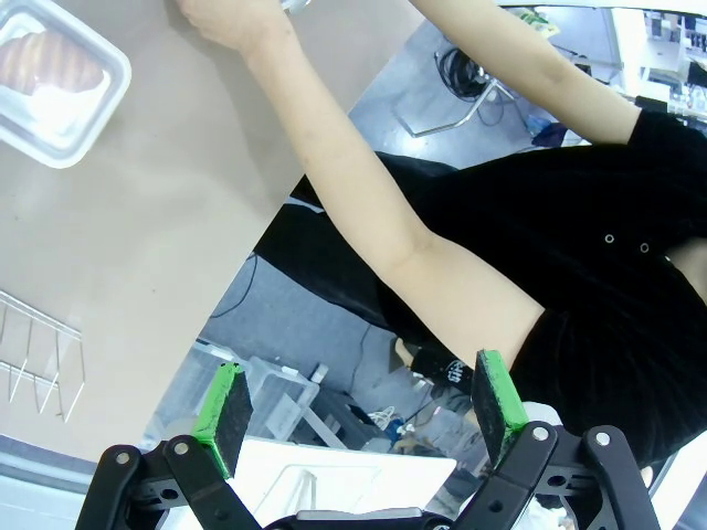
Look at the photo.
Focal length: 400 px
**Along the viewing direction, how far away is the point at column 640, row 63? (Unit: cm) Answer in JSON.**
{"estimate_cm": 168.4}

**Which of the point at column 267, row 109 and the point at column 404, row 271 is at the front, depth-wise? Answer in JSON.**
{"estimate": "point at column 404, row 271"}

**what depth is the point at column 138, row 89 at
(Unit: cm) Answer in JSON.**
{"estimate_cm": 37.9}

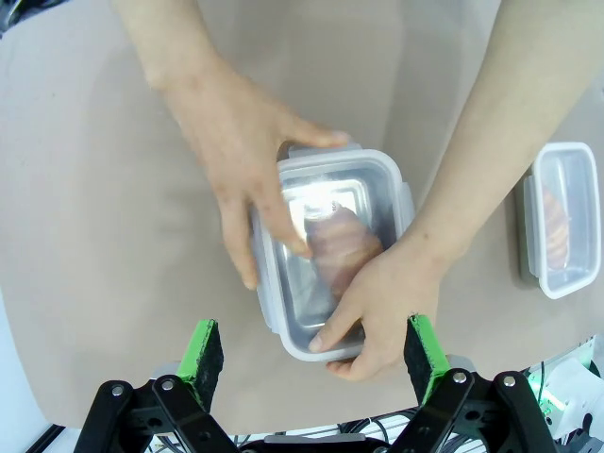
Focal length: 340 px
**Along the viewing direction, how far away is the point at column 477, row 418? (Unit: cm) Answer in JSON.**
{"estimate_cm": 8.9}

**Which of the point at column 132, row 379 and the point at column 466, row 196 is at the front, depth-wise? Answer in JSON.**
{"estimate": "point at column 466, row 196"}

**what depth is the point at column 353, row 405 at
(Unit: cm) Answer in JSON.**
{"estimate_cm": 38.7}

